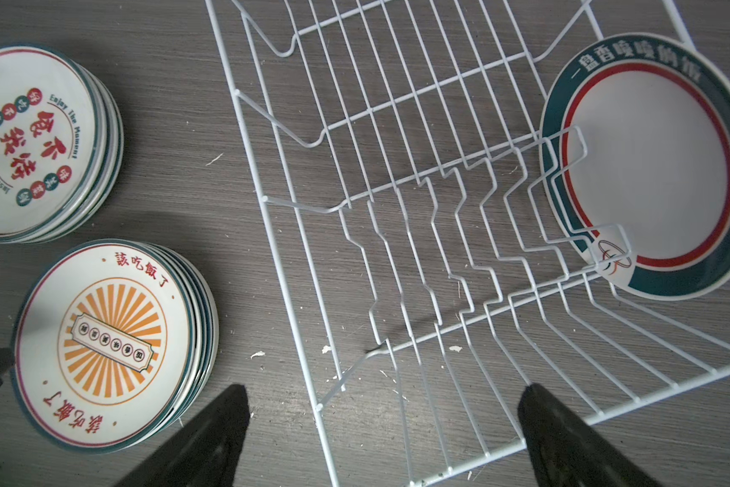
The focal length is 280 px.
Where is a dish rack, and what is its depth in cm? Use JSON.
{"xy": [422, 68], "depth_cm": 32.4}
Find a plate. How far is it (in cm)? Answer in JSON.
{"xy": [680, 220], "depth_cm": 18.8}
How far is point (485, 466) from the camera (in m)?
0.29
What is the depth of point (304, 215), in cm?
32.3
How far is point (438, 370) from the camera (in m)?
0.30
